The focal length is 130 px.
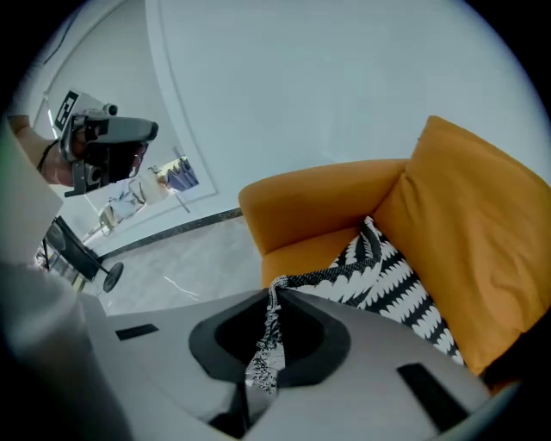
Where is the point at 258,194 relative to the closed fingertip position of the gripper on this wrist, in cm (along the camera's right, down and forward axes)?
(-3.3, -11.1, 17.9)

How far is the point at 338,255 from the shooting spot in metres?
0.312

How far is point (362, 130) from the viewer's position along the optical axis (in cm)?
56.0

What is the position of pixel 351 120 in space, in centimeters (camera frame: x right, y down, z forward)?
(44.7, -59.7, 59.8)

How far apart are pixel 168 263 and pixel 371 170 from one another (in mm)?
1252

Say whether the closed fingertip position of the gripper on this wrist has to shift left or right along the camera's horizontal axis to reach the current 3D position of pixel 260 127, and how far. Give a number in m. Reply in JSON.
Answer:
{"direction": "left", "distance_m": 0.092}

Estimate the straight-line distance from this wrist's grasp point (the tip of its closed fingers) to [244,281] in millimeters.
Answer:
638

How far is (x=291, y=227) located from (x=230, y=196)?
776 millimetres

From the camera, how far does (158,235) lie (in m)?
0.976

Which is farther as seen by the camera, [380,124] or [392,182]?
[380,124]

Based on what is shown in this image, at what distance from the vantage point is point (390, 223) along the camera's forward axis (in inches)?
11.22

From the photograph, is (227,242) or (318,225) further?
(227,242)

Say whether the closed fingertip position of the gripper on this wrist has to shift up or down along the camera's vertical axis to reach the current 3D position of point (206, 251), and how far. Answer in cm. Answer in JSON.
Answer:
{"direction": "down", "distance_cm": 16.5}

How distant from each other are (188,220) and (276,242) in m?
0.998

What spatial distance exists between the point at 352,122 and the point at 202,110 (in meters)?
0.873

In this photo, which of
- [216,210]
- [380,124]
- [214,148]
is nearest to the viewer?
[380,124]

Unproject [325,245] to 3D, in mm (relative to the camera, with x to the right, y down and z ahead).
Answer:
(132, 67, 340)

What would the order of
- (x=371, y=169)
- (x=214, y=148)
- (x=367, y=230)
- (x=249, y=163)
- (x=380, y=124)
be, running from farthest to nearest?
(x=249, y=163)
(x=214, y=148)
(x=380, y=124)
(x=367, y=230)
(x=371, y=169)

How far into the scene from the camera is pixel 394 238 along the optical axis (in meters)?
0.268

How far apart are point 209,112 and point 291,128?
1.684 ft

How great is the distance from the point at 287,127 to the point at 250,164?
348mm

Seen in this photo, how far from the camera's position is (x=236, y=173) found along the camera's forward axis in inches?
33.65

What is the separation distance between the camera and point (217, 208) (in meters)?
1.002

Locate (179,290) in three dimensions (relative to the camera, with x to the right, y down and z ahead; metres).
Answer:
(-0.585, 0.424, 0.623)

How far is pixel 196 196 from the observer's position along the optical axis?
891mm

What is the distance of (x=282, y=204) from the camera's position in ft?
0.952

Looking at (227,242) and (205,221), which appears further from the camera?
(205,221)
